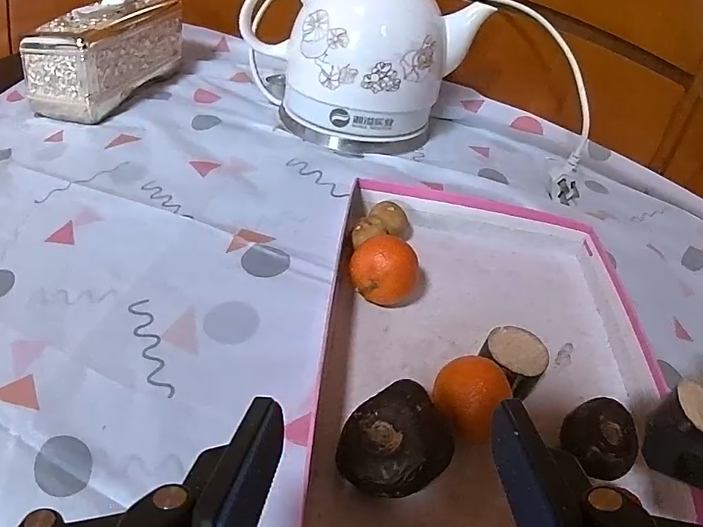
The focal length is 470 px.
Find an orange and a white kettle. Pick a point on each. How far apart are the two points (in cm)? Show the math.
Orange: pixel (382, 266), depth ≈ 24.9 cm
White kettle: pixel (370, 52), depth ≈ 34.8 cm
Offset across the image ≈ 18.1 cm
Depth offset = 34.8 - 24.9 = 9.9 cm
Distance = √(offset across the image² + depth offset²) = √(18.1² + 9.9²) = 20.6 cm
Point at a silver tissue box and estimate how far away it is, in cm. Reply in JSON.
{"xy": [88, 59], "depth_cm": 33.5}
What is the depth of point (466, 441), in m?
0.21
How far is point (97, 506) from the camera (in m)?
0.15
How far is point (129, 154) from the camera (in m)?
0.34
